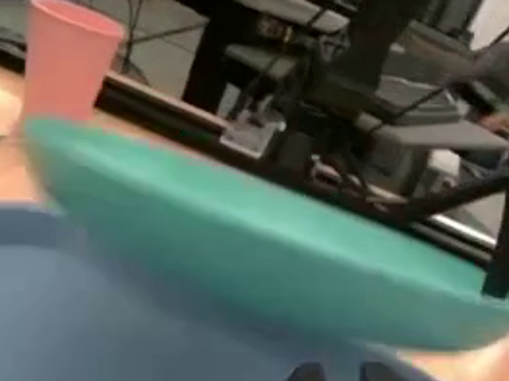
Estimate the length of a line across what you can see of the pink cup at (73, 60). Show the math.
Physical size ~ 6.8 cm
Edge pixels: (27, 57), (108, 63)
Size in pixels = sqrt((108 - 27)**2 + (63 - 57)**2) = 81 px
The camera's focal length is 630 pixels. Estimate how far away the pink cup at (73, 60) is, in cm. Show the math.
Depth = focal length * physical size / size in pixels = 630 * 6.8 / 81 = 52.9 cm
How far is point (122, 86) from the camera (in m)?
0.76
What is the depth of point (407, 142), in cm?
93.0
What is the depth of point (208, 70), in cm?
111.8
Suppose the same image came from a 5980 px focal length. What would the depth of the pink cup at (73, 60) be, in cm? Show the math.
Depth = focal length * physical size / size in pixels = 5980 * 6.8 / 81 = 502.0 cm
